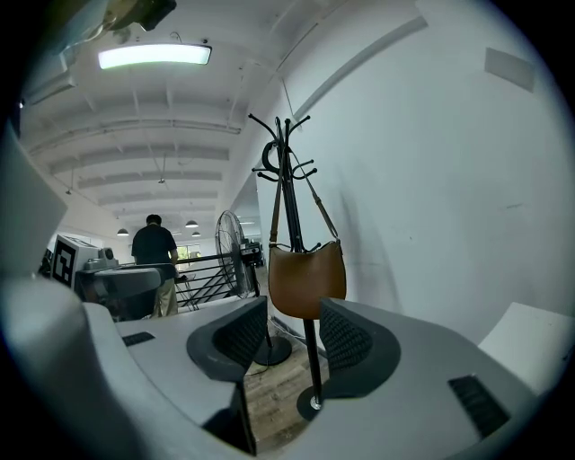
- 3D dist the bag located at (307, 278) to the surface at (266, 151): 21.6 inches
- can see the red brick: no
